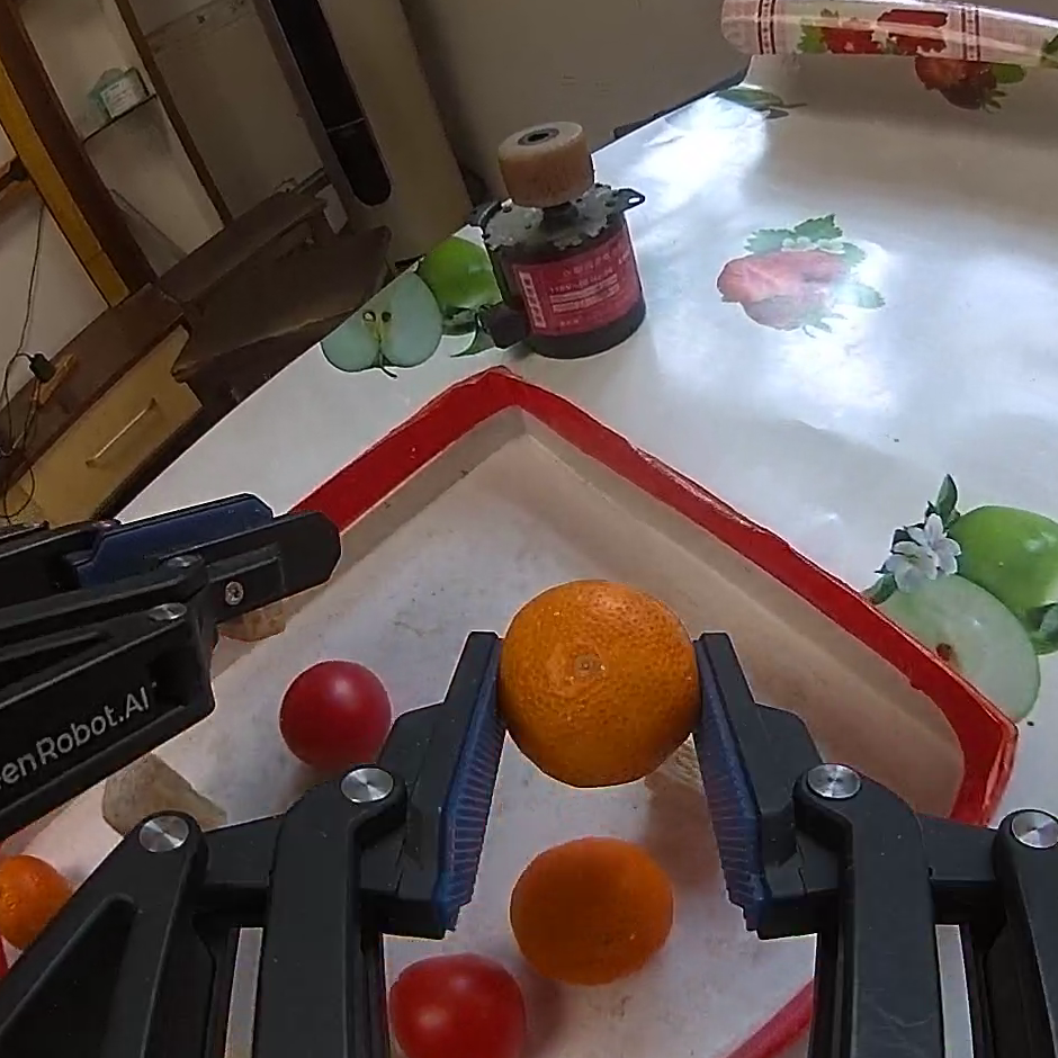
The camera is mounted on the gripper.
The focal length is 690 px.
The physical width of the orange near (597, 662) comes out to 3.1 cm.
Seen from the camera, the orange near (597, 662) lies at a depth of 10.1 cm.
